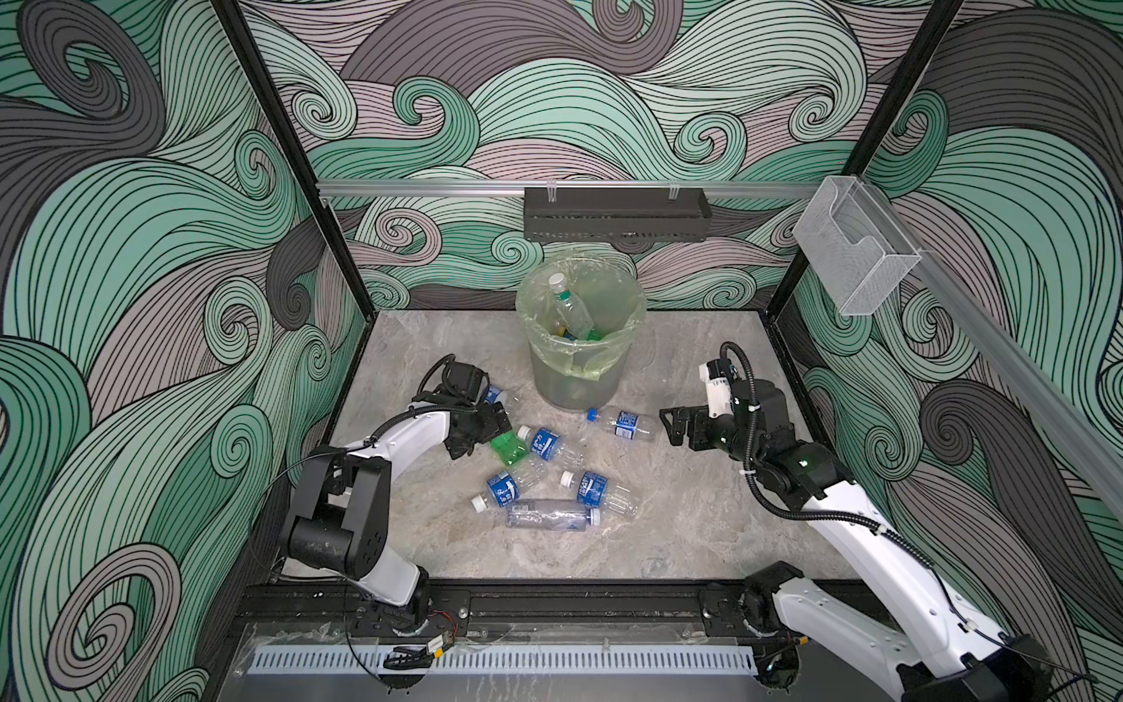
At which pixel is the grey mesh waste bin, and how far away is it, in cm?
(561, 387), 96.5 cm
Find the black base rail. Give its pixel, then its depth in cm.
(477, 610), 76.1 cm
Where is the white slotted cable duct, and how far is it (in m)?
(500, 659), 0.711 m
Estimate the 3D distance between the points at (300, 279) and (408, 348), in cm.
30.5
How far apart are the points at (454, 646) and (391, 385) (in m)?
0.591
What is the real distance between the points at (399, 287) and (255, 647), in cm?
84.1
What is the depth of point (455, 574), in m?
0.796
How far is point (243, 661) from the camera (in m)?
0.706
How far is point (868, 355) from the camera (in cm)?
91.7
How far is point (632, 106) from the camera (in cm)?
85.1
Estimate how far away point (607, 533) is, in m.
0.844
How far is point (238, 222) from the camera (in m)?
0.760
